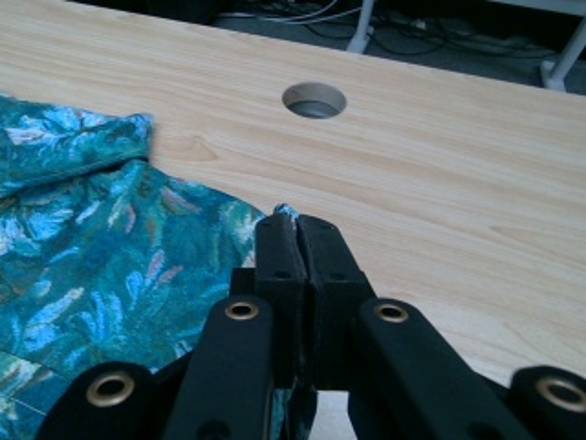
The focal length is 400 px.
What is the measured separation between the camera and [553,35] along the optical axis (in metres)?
1.689

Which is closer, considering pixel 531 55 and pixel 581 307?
pixel 581 307

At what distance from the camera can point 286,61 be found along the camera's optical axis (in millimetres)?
348

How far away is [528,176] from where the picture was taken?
272 millimetres

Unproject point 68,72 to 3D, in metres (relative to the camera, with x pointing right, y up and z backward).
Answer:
(-0.188, 0.124, -0.317)

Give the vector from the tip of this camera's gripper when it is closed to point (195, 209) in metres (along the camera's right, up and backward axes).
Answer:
(-0.052, 0.012, -0.101)

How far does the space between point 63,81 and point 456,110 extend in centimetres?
31.3

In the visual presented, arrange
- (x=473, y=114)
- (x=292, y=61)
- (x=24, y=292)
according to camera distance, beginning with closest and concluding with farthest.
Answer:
(x=24, y=292)
(x=473, y=114)
(x=292, y=61)

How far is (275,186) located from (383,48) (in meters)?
1.608

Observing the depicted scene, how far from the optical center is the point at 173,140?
10.66 inches

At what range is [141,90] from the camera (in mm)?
306

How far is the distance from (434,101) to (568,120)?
0.321ft

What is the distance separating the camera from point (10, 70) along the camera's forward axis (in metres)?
0.312

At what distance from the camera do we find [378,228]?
9.20 inches

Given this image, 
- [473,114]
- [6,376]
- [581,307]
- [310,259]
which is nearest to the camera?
[310,259]

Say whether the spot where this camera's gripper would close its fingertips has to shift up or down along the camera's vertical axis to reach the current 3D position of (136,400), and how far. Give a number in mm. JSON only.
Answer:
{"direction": "down", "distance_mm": 18}

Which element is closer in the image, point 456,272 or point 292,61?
point 456,272

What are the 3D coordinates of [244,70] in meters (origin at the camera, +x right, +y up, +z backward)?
(-0.042, 0.127, -0.335)

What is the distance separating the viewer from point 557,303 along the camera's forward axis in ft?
0.694

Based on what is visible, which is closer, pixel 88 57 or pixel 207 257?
pixel 207 257

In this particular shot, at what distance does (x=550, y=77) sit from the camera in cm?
151.1

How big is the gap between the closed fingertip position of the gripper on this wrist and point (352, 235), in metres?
0.121

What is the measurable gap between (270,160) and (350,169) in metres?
0.053

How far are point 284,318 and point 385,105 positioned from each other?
0.270m

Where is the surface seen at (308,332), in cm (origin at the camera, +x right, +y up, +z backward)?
(0.3, -2.3, -8.2)

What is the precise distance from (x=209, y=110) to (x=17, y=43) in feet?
0.694

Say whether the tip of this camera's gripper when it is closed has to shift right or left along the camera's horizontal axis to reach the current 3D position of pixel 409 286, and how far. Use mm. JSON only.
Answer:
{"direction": "right", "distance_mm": 60}
